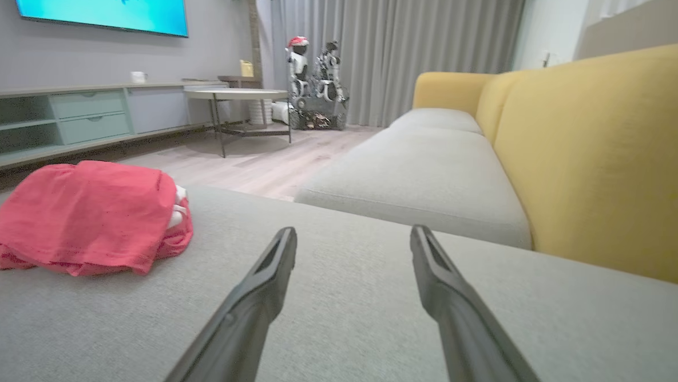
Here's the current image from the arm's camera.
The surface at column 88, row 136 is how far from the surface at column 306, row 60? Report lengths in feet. About 8.4 feet.
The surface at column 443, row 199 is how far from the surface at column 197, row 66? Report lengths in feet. About 10.1 feet.
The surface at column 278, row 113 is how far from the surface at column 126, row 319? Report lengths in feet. About 12.1 feet.
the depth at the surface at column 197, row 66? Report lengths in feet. About 9.6 feet.
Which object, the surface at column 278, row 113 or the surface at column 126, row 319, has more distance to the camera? The surface at column 278, row 113.
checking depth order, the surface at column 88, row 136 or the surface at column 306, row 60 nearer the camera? The surface at column 88, row 136.
